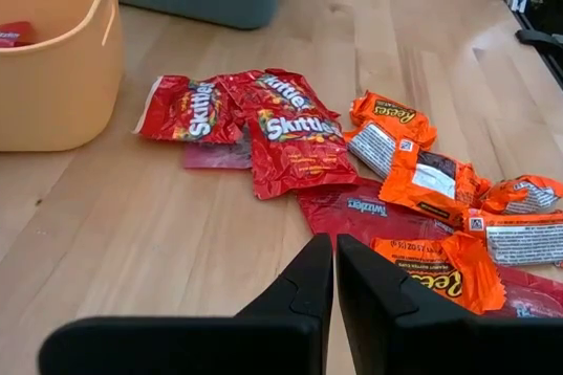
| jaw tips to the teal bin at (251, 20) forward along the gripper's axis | 27 cm |
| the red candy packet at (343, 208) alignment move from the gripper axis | right: 1 cm, down: 3 cm |
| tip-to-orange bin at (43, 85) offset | left: 14 cm, up: 5 cm, forward: 8 cm |
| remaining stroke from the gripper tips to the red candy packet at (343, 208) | 10 cm |
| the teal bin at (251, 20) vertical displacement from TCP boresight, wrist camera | up: 10 cm |
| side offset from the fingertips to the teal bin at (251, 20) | left: 6 cm |
